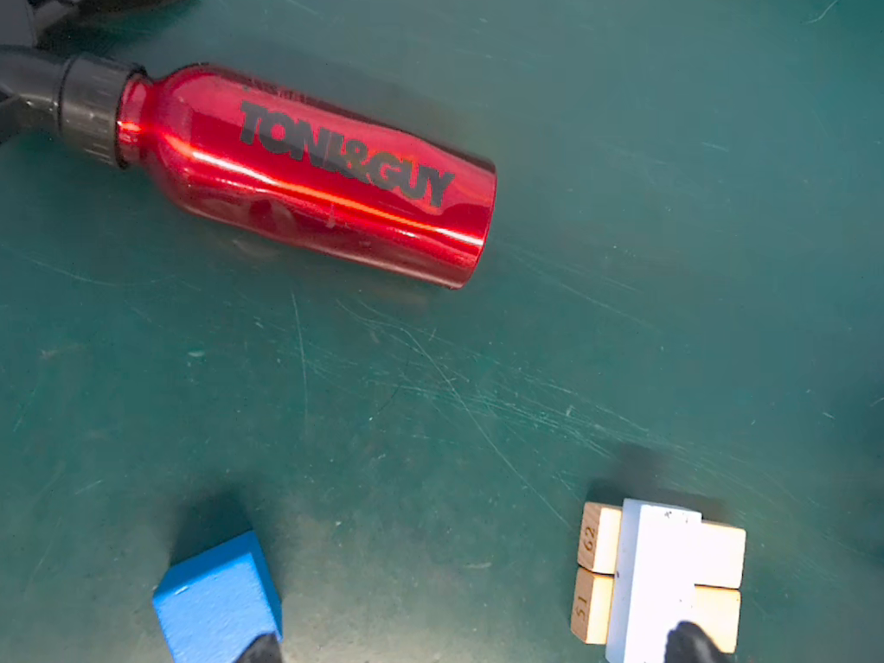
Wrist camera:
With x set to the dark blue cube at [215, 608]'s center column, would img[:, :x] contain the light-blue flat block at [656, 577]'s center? No
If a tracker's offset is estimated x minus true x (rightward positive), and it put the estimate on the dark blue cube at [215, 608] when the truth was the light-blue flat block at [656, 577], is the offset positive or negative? Negative
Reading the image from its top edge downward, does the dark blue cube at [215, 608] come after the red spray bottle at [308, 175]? Yes
